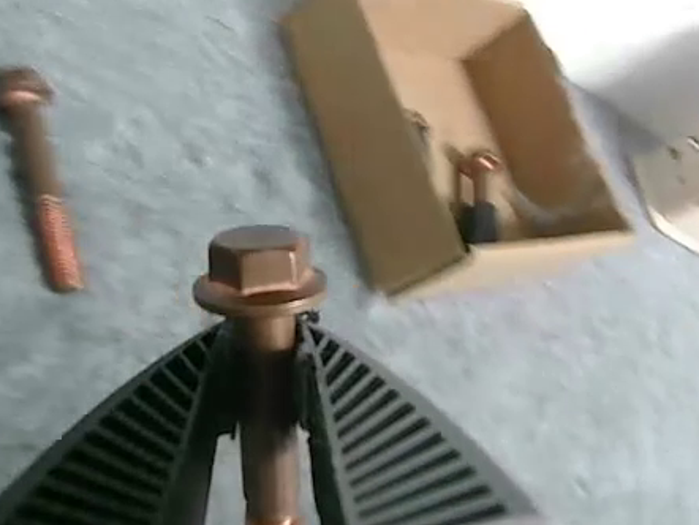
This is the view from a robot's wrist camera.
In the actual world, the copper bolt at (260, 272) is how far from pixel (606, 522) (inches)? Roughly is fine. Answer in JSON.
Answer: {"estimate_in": 12}
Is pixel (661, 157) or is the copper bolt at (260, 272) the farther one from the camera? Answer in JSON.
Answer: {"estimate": "pixel (661, 157)"}
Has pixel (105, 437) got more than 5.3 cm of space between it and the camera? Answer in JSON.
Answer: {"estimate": true}
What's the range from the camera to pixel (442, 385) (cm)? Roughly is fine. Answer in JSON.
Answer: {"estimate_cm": 32}
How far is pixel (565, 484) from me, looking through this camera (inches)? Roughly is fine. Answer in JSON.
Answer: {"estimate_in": 14}
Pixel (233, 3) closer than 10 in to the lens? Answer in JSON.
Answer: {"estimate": false}
